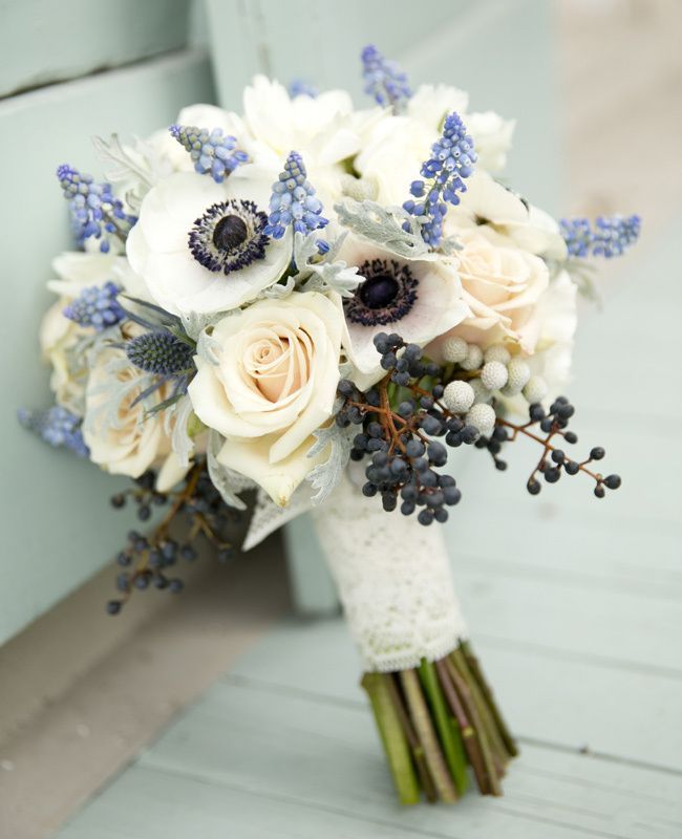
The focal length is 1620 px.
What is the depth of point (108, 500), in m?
0.768
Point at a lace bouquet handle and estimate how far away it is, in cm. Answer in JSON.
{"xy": [413, 650], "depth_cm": 69.8}
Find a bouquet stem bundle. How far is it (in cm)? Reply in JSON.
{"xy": [440, 727], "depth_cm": 70.3}
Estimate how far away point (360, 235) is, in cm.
62.6
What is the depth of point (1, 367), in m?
0.703
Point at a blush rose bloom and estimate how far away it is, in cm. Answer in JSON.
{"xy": [271, 387], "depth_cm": 62.3}
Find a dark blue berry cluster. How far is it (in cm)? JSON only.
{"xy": [434, 429], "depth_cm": 60.8}
